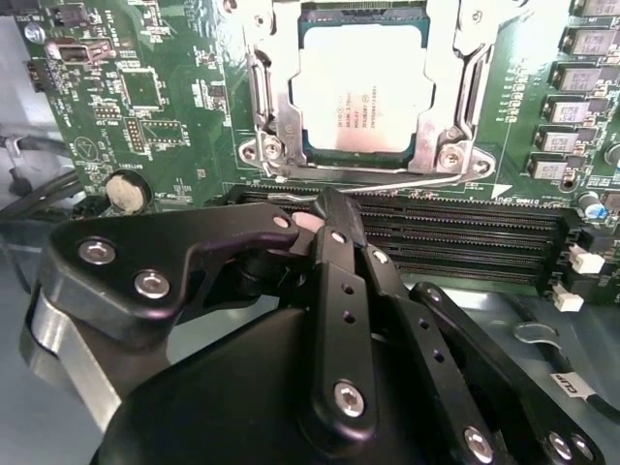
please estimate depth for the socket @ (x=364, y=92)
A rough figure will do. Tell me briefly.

Around 135 mm.

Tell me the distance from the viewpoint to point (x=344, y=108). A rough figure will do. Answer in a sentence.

The depth is 140 mm.

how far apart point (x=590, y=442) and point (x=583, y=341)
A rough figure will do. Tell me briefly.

Best guess: 94 mm.

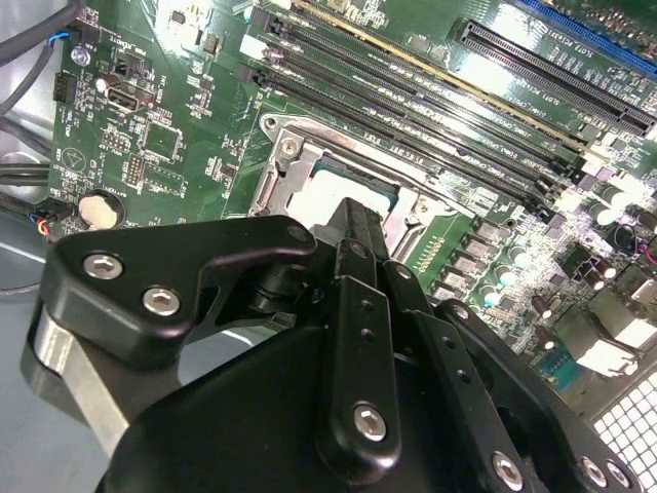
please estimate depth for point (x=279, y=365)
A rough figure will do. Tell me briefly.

Around 74 mm.

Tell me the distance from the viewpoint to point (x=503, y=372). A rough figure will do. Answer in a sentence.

The depth is 100 mm.

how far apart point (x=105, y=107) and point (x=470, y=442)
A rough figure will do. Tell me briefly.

Best guess: 203 mm.

